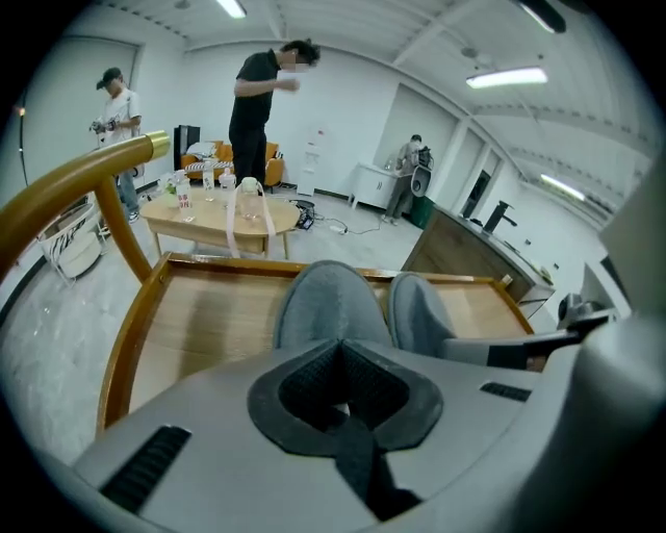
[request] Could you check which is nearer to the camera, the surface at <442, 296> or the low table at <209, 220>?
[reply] The surface at <442, 296> is in front.
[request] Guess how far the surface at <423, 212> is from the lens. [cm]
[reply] Its depth is about 275.0 centimeters.
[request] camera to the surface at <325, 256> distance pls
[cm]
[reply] Close to 138.1 centimeters.
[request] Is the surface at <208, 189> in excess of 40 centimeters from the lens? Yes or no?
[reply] Yes
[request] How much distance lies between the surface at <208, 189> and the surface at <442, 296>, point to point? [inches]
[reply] About 44.7 inches.
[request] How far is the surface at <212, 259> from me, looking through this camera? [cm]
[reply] Estimated at 14.7 centimeters.
